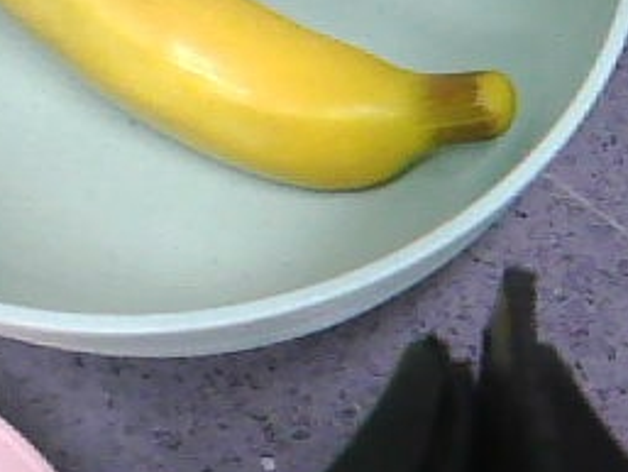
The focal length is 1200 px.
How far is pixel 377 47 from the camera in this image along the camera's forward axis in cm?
31.4

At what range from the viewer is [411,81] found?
276 mm

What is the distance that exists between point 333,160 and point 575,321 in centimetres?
7.9

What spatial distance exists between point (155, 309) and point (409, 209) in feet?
0.200

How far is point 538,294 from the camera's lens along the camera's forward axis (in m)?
0.307

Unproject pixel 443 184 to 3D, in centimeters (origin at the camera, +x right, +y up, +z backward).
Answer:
(2.9, 1.2, -27.3)

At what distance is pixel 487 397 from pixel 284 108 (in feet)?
0.529

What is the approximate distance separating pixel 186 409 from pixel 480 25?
0.384 feet

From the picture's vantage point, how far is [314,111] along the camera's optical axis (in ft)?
0.899

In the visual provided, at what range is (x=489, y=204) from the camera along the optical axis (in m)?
0.209

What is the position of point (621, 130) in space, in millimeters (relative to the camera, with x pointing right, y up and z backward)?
(86, 29, -327)

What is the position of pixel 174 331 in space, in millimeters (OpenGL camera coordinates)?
(-23, -16, -206)

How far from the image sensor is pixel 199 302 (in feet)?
0.929

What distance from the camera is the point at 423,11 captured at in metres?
0.311

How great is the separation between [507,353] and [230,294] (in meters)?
0.173

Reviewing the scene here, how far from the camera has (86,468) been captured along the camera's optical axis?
0.293m

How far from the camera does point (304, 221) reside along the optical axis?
0.294 meters
